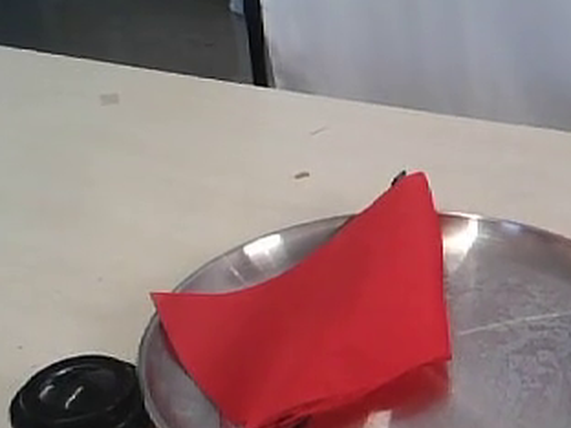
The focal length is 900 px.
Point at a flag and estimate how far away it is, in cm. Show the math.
Location: (317, 319)
Opposite edges: (194, 382), (443, 263)
Size in the image = sqrt((443 - 194)**2 + (382 - 263)**2) = 276 px
Physical size ~ 14.7 cm
Depth = focal length * physical size / size in the image = 900 * 14.7 / 276 = 47.9 cm
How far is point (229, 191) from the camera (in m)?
0.640
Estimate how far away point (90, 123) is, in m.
0.763
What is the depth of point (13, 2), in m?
4.384
